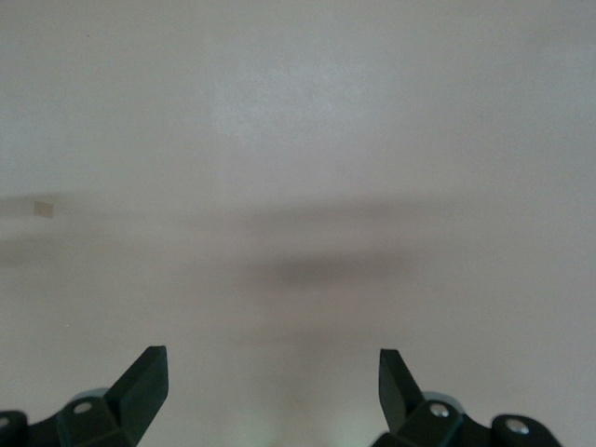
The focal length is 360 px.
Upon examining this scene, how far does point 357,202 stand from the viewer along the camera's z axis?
21.05 inches

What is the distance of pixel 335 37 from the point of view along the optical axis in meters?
0.490

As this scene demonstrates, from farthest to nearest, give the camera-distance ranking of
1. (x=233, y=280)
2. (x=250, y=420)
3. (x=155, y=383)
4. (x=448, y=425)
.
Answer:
(x=250, y=420) → (x=233, y=280) → (x=155, y=383) → (x=448, y=425)

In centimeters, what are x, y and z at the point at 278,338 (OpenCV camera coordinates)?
(-3.5, 18.4, 58.3)

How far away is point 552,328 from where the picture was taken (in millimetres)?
564

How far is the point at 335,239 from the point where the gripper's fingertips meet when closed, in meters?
0.390

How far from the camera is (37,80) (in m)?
0.514

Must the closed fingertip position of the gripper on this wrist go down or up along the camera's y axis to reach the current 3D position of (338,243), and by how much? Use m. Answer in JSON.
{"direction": "up", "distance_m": 0.032}

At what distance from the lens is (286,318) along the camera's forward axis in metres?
0.575

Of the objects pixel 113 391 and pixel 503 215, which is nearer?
pixel 113 391

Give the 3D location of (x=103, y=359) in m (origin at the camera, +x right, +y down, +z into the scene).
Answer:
(-0.331, 0.227, 0.601)

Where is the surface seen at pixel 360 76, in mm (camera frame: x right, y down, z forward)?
(84, -206, 499)

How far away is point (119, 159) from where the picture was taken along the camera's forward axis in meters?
0.533

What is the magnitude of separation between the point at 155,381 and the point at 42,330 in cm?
60.0

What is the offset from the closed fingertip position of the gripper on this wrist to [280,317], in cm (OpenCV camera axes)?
(-2.0, 8.7, 41.1)

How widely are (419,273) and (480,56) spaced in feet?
1.045

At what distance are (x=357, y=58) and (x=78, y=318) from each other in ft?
1.944

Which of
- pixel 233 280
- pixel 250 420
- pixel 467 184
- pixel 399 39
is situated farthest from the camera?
pixel 250 420

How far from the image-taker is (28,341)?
598 mm

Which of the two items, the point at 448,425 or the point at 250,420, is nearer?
the point at 448,425

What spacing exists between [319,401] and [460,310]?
27.6cm

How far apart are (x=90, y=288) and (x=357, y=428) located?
1.644 ft

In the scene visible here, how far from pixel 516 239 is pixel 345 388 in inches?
14.10

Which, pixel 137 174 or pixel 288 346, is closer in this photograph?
pixel 137 174

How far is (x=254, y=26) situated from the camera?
0.490 metres

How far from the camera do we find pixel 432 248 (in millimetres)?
545

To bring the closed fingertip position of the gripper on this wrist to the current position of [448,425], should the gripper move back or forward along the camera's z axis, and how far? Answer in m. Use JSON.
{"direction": "back", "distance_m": 0.066}
